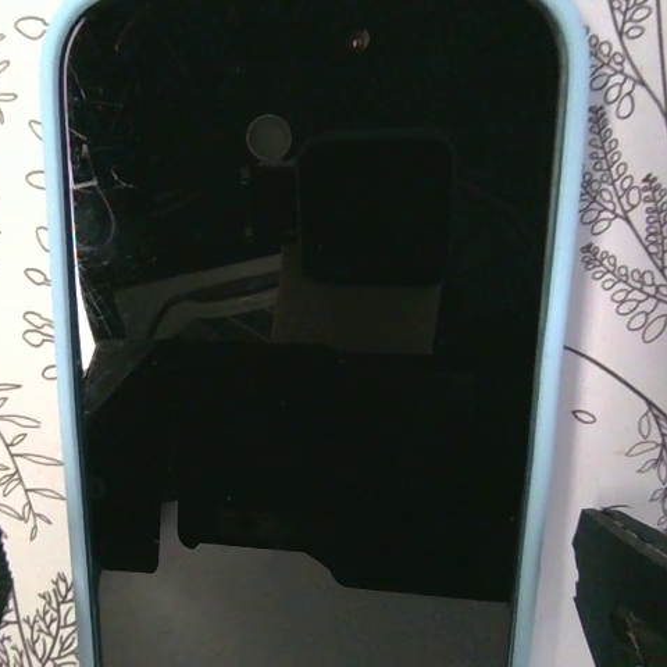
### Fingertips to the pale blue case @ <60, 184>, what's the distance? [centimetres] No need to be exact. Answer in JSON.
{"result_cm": 7}

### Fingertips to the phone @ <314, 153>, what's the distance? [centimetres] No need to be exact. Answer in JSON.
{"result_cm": 6}

